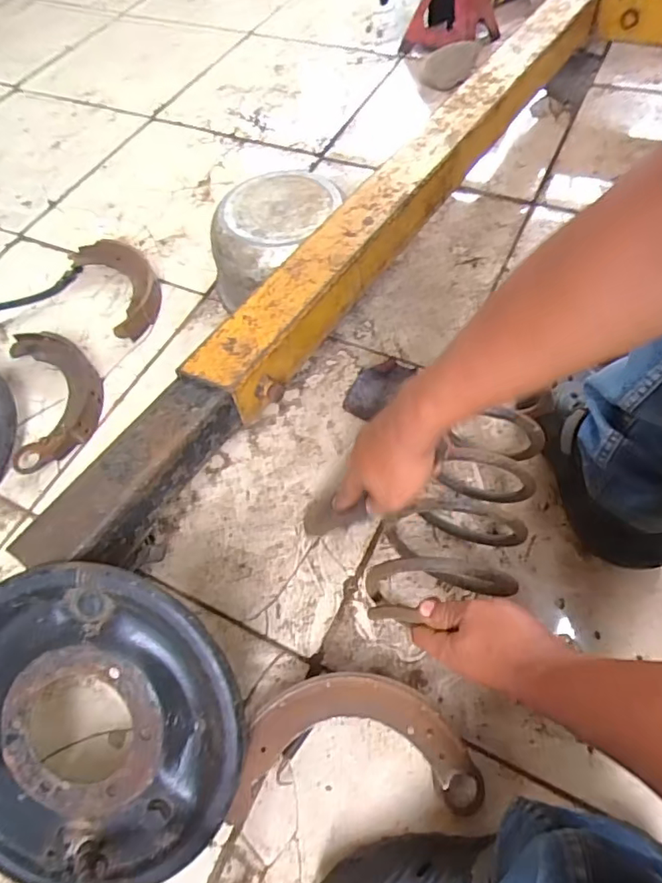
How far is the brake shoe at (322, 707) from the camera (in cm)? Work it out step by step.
Edge pixels: (232, 801), (485, 790)
Physical size across the view: about 23.4 cm
Size in pixels = sqrt((485 - 232)^2 + (801 - 790)^2) = 253 px
Focal length: about 530 px
Distance from the camera = focal length * physical size / size in pixels = 530 * 23.4 / 253 = 49.0 cm
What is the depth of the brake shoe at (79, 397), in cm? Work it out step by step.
Edge pixels: (26, 333), (30, 474)
Physical size across the view: about 19.5 cm
Size in pixels = sqrt((30 - 26)^2 + (474 - 333)^2) = 141 px
Distance from the camera = focal length * physical size / size in pixels = 530 * 19.5 / 141 = 73.3 cm
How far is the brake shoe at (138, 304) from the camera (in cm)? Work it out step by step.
Edge pixels: (83, 246), (137, 340)
Physical size across the view: about 17.0 cm
Size in pixels = sqrt((137 - 83)^2 + (340 - 246)^2) = 108 px
Distance from the camera = focal length * physical size / size in pixels = 530 * 17.0 / 108 = 83.4 cm
